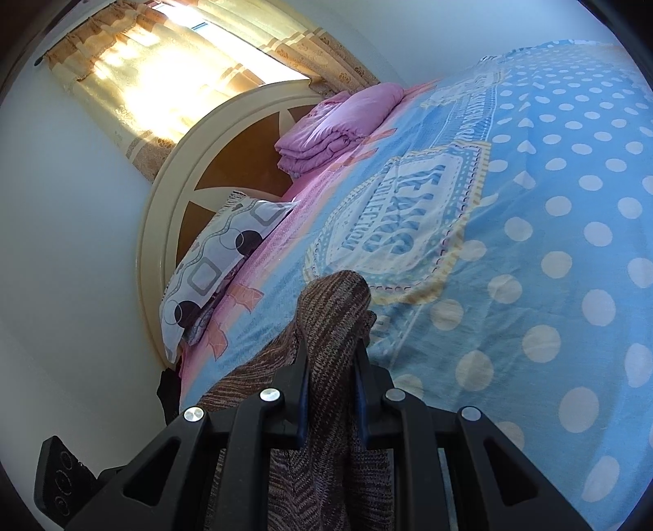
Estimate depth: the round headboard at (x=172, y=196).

82.0cm

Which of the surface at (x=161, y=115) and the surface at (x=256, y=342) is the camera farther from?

the surface at (x=161, y=115)

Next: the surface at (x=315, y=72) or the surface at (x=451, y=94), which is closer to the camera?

the surface at (x=451, y=94)

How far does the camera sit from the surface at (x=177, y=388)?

75.1cm

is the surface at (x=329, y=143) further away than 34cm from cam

yes

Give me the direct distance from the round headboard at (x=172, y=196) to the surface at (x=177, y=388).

74.3cm

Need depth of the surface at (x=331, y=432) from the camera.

8.9cm

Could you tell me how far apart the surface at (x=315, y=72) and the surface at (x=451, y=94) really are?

90.0cm

